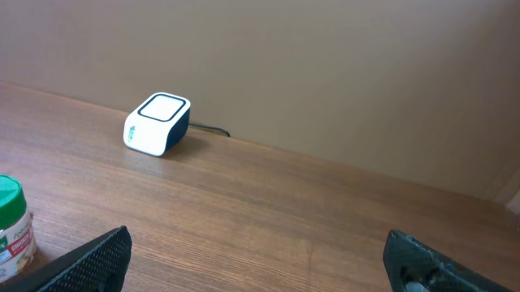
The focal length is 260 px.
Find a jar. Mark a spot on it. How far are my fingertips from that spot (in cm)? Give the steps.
Where the fingertips would meet: pixel (257, 241), depth ≈ 9.5 cm
Jar: pixel (17, 236), depth ≈ 24.1 cm
Forward = object depth - fingertip depth = 24.1 - 9.5 = 14.6 cm
Right of the fingertips ≈ -22.1 cm
Down from the fingertips ≈ 5.0 cm
Straight-line distance = √(forward² + right² + down²) = √(14.6² + (-22.1)² + 5.0²) = 27.0 cm
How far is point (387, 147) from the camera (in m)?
0.61
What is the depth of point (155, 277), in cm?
27.9
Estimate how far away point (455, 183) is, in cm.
62.1
